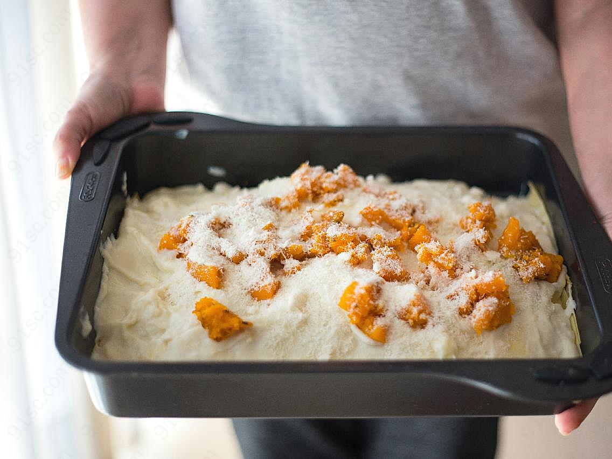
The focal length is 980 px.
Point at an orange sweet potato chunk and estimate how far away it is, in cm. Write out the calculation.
Pixel: (528, 254)
Opposite edges: (503, 231), (556, 280)
Size in pixels = √((556 − 503)² + (280 − 231)²) = 72 px
Physical size ≈ 5.0 cm
Distance = focal length × physical size ÷ size in pixels = 980 × 5.0 ÷ 72 = 68.1 cm
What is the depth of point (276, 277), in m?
0.66
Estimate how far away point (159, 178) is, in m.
0.77
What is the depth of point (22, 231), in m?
0.88
